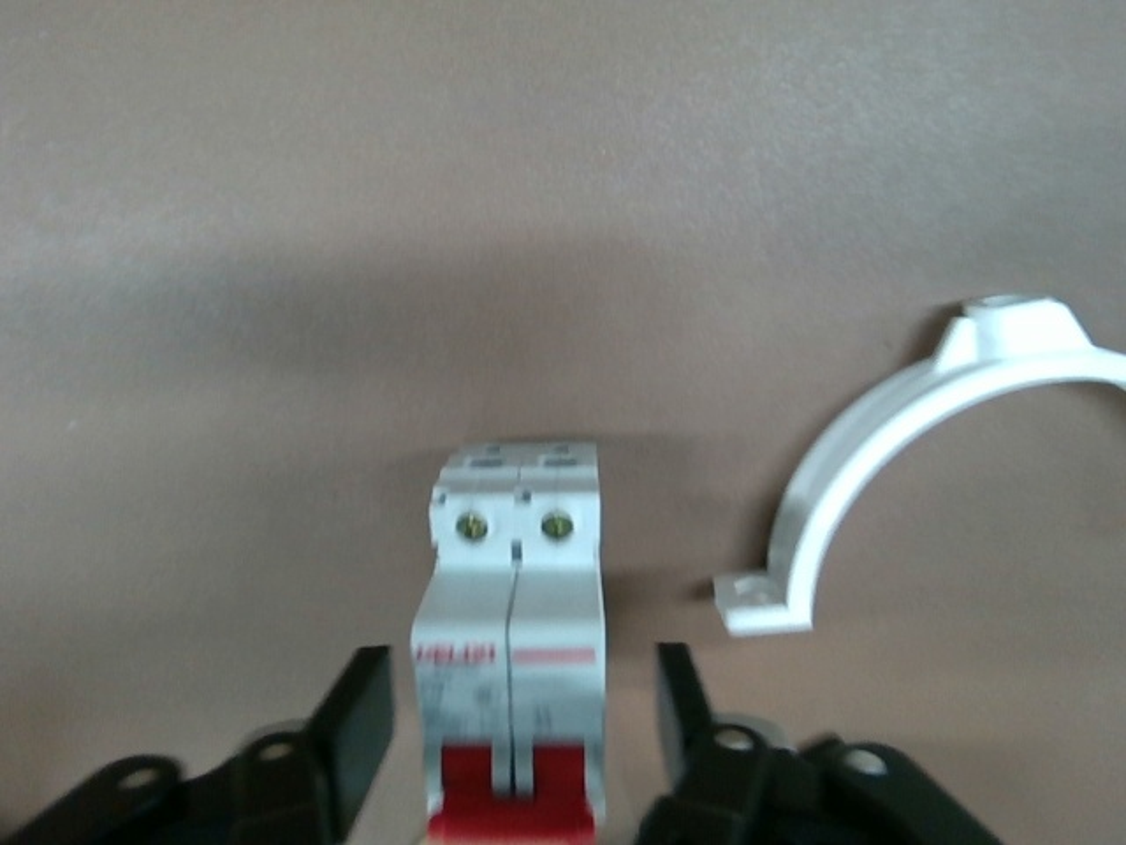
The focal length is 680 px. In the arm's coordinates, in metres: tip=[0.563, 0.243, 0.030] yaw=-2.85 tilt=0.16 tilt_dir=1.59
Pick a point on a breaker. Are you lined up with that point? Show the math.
Breaker: at (514, 643)
Spot straight below the gripper: (522, 673)
Error right in the image ~ 0.002 m
Error up in the image ~ 0.029 m
Image right, in the arm's axes = (cos(yaw), sin(yaw)) = (cos(-2.85), sin(-2.85)) = (-0.958, -0.287)
Image up, in the arm's axes = (-sin(yaw), cos(yaw)) = (0.287, -0.958)
Move = error right * image right + error up * image up = 0.002 * (-0.958, -0.287) + 0.029 * (0.287, -0.958) = (0.006, -0.028) m
Target = tip + move = (0.563, 0.243) + (0.006, -0.028) = (0.569, 0.215) m
Length of the move = sqrt(0.006**2 + (-0.028)**2) = 0.029 m
Lined up (within 0.02 m)? 0.029 >= 0.02, so no
